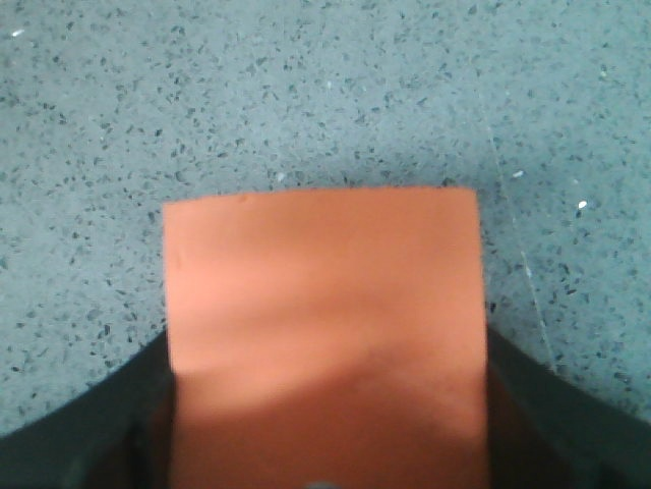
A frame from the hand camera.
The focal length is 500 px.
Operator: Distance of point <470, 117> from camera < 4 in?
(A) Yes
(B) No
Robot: (B) No
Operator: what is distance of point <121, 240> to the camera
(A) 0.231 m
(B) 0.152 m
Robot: (B) 0.152 m
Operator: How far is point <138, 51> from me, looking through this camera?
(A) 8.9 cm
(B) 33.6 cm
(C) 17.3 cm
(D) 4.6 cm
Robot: (C) 17.3 cm
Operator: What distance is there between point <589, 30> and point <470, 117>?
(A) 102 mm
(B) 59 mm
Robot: (B) 59 mm
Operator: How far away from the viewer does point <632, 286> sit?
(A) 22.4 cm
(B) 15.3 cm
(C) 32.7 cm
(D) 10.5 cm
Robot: (B) 15.3 cm
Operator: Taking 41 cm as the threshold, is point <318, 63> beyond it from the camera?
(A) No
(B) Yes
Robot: (A) No
